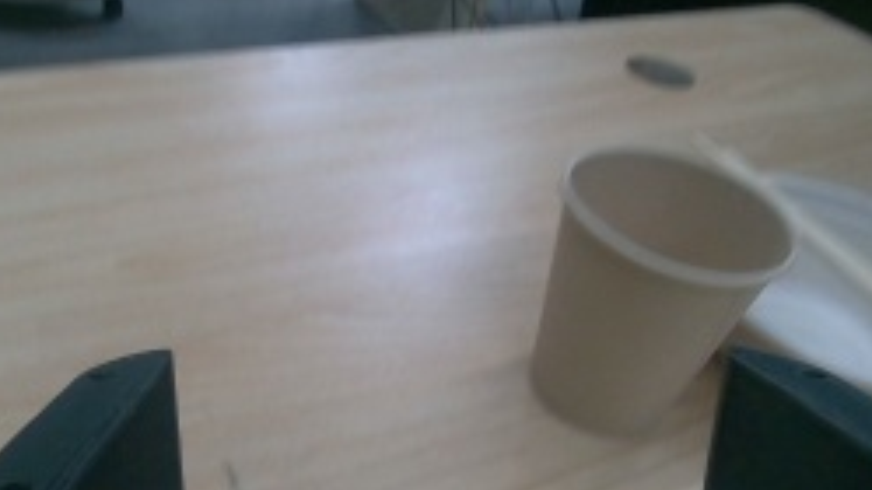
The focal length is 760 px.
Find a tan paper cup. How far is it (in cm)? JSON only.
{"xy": [653, 285], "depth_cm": 21.5}
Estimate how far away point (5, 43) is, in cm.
171.9
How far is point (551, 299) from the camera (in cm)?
25.4
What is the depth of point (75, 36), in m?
1.782
